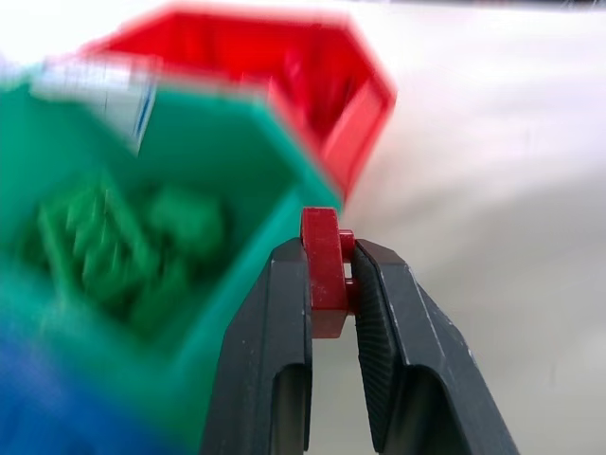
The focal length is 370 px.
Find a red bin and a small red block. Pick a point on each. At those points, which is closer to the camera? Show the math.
Red bin: pixel (350, 142), depth: about 21.9 cm
Small red block: pixel (327, 270), depth: about 9.1 cm
Depths: 9.1 < 21.9
Closer: small red block
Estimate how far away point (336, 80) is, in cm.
26.4
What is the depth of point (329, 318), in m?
0.086
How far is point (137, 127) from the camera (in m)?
0.192
